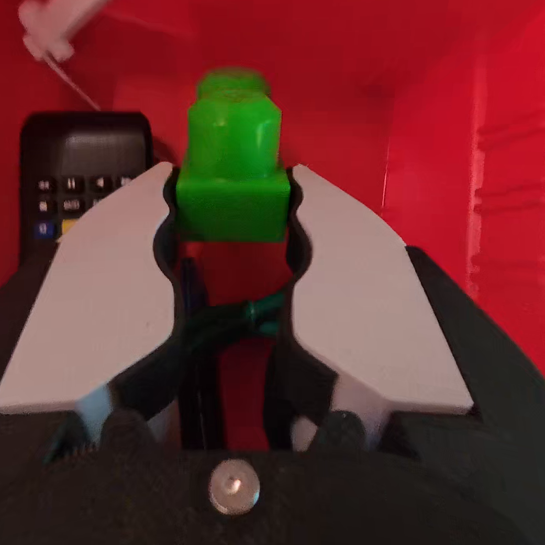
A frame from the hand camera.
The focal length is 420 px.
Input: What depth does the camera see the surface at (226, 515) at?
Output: Roughly 5.3 cm from the viewpoint.
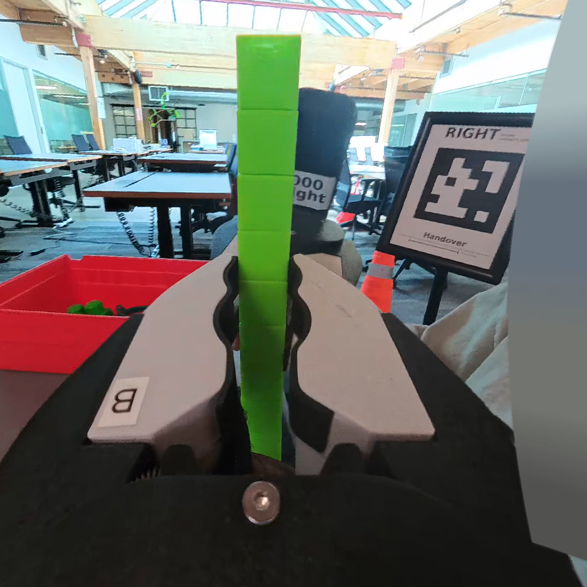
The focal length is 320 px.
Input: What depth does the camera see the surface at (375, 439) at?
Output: Roughly 6.5 cm from the viewpoint.
